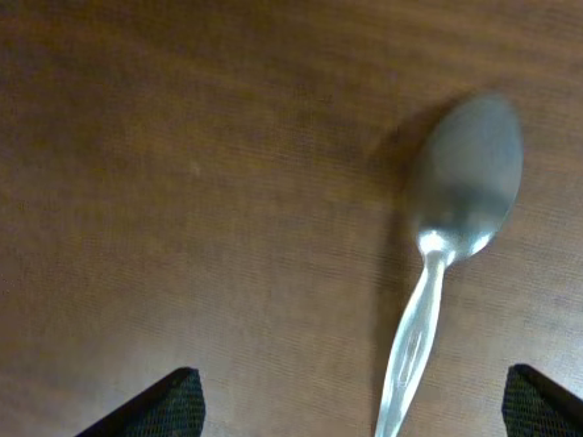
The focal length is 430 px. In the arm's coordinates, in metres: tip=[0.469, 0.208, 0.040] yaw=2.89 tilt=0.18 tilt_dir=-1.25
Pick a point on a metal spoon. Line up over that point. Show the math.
Metal spoon: at (467, 177)
Spot straight below the gripper: (368, 298)
Gap right in the picture ≈ 0.027 m
Gap up in the picture ≈ 0.041 m
Picture right, in the arm's axes = (cos(yaw), sin(yaw)) = (cos(2.89), sin(2.89)) = (-0.969, 0.249)
Picture up, in the arm's axes = (-sin(yaw), cos(yaw)) = (-0.249, -0.969)
Move = gap right × picture right + gap up × picture up = 0.027 × (-0.969, 0.249) + 0.041 × (-0.249, -0.969) = (-0.036, -0.033) m
Target = tip + move = (0.469, 0.208) + (-0.036, -0.033) = (0.433, 0.175) m
Length of the move = √((-0.036)² + (-0.033)²) = 0.049 m
Lined up before moving (within 0.02 m)? 0.049 ≥ 0.02, so no
